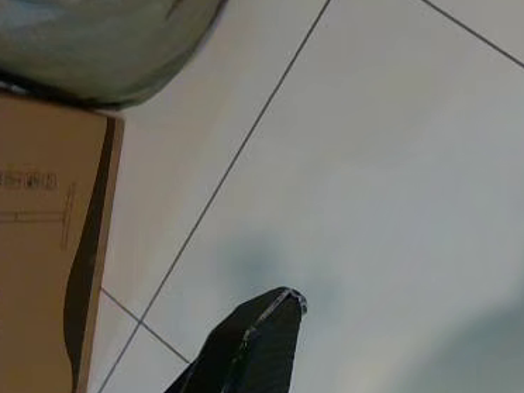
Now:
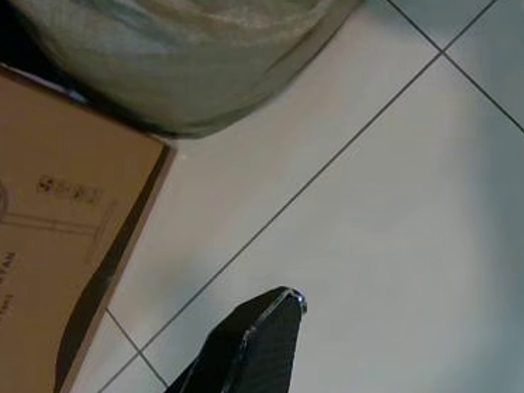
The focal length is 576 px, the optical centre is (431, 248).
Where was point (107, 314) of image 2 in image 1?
[102, 292]
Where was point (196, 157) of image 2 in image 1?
[143, 122]
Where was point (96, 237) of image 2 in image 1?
[65, 221]
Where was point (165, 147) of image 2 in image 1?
[110, 119]
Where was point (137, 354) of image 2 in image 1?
[138, 324]
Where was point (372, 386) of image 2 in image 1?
[359, 310]
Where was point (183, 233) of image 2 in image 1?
[151, 200]
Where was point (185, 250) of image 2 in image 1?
[156, 216]
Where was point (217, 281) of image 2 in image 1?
[193, 239]
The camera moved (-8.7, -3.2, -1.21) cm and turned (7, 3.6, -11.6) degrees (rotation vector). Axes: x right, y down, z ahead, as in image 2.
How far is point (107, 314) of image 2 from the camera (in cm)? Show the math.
In image 1: (102, 292)
Lens distortion: small
With the camera's turn undone = (102, 292) rotated by (-7, -3.6, 11.6) degrees = (39, 292)
Shift in x = 39 - 107 = -68 px
Pixels from centre = 39 - 431 = -392 px
Depth = (focal length · move right - pixels from centre · move ahead) / shift = (576 · (-8.7) - (-392) · (-1.21)) / (-68) = (-5011.2 - 474.32) / (-68) = -5485.52 / (-68) = 80.7 cm
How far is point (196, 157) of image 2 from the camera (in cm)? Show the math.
In image 1: (143, 122)
Lens distortion: small
With the camera's turn undone = (143, 122) rotated by (-7, -3.6, 11.6) degrees = (129, 132)
Shift in x = 129 - 196 = -67 px
Pixels from centre = 129 - 431 = -302 px
Depth = (focal length · move right - pixels from centre · move ahead) / shift = (576 · (-8.7) - (-302) · (-1.21)) / (-67) = (-5011.2 - 365.42) / (-67) = -5376.62 / (-67) = 80.2 cm
